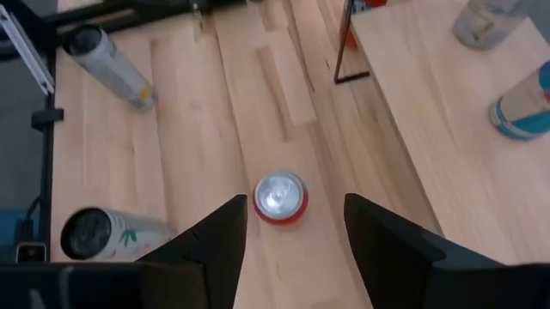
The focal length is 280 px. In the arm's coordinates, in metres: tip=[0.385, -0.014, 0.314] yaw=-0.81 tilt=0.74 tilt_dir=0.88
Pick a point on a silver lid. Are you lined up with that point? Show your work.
Silver lid: at (279, 188)
Spot straight below the gripper: (303, 250)
Offset right in the picture ≈ -0.025 m
Offset up in the picture ≈ 0.060 m
Picture right, in the arm's axes = (cos(yaw), sin(yaw)) = (cos(-0.81), sin(-0.81)) = (0.689, -0.724)
Picture up, in the arm's axes = (-sin(yaw), cos(yaw)) = (0.724, 0.689)
Move = offset right × picture right + offset up × picture up = -0.025 × (0.689, -0.724) + 0.060 × (0.724, 0.689) = (0.026, 0.059) m
New position = tip + move = (0.385, -0.014) + (0.026, 0.059) = (0.411, 0.045) m
Length of the move = √(0.026² + 0.059²) = 0.064 m
Lined up (within 0.02 m)? 0.064 ≥ 0.02, so no
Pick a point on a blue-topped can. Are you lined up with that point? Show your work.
Blue-topped can: at (520, 111)
Spot straight below the gripper: (303, 250)
Offset right in the picture ≈ 0.204 m
Offset up in the picture ≈ 0.112 m
Picture right, in the arm's axes = (cos(yaw), sin(yaw)) = (cos(-0.81), sin(-0.81)) = (0.689, -0.724)
Picture up, in the arm's axes = (-sin(yaw), cos(yaw)) = (0.724, 0.689)
Move = offset right × picture right + offset up × picture up = 0.204 × (0.689, -0.724) + 0.112 × (0.724, 0.689) = (0.222, -0.071) m
New position = tip + move = (0.385, -0.014) + (0.222, -0.071) = (0.607, -0.085) m
Length of the move = √(0.222² + (-0.071)²) = 0.233 m
Lined up (within 0.02 m)? 0.233 ≥ 0.02, so no
